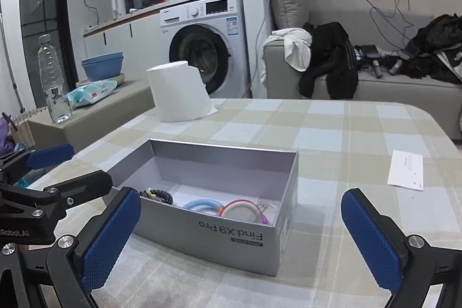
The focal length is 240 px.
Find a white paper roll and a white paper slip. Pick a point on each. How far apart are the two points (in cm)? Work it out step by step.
White paper roll: at (177, 87), depth ≈ 49.5 cm
White paper slip: at (407, 166), depth ≈ 26.4 cm
Offset in the image plane ≈ 38.2 cm
Depth offset = 49.5 - 26.4 = 23.1 cm
Distance = √(offset in the image plane² + depth offset²) = √(38.2² + 23.1²) = 44.6 cm
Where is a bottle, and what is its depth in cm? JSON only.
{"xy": [52, 80], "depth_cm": 44.0}
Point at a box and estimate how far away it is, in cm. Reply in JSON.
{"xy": [193, 171], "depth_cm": 27.7}
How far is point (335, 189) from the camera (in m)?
0.256
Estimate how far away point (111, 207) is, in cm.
8.4
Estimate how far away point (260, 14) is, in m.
1.320
